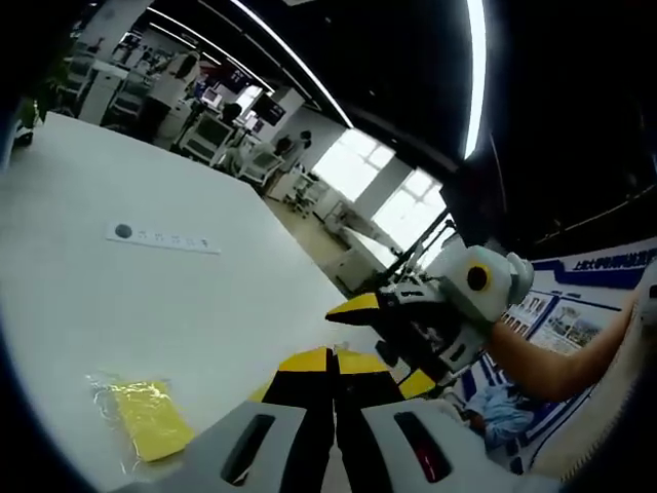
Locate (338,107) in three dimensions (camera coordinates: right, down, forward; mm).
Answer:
(148, -3366, 4482)

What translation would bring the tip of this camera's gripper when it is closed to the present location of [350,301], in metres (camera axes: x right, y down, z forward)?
(0.019, -0.002, 0.066)

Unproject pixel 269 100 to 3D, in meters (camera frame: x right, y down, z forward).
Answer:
(-1.018, -2.381, 2.845)

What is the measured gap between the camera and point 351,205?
5191 millimetres

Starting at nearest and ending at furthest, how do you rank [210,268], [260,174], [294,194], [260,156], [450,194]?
1. [210,268]
2. [450,194]
3. [260,156]
4. [260,174]
5. [294,194]

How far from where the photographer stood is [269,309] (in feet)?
1.513

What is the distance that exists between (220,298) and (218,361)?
0.142m

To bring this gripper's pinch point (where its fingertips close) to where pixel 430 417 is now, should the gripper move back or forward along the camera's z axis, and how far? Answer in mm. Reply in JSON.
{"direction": "back", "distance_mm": 81}

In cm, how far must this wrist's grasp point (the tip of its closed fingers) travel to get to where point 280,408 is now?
7.3

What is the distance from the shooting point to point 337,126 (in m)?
5.538

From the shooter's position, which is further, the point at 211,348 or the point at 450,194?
the point at 450,194

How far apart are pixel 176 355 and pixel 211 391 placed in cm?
7.1

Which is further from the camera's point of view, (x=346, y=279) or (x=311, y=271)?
(x=346, y=279)

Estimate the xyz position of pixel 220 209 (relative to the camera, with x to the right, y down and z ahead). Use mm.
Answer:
(-381, -128, 663)

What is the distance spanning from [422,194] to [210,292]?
5047 mm

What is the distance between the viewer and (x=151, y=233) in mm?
341

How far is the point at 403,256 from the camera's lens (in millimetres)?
976

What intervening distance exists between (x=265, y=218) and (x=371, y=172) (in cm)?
481.0

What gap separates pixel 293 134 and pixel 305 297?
21.628 ft

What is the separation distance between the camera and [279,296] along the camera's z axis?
20.98 inches

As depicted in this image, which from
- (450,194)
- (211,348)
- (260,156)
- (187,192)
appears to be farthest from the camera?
(260,156)

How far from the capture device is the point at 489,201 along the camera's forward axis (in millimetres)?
776

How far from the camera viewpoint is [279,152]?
282.6 cm

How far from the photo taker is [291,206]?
475.9cm

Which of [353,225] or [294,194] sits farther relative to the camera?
[353,225]

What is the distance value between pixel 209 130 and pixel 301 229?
2.453m

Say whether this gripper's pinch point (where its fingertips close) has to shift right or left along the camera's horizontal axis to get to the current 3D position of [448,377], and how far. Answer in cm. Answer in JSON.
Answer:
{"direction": "right", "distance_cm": 10.1}
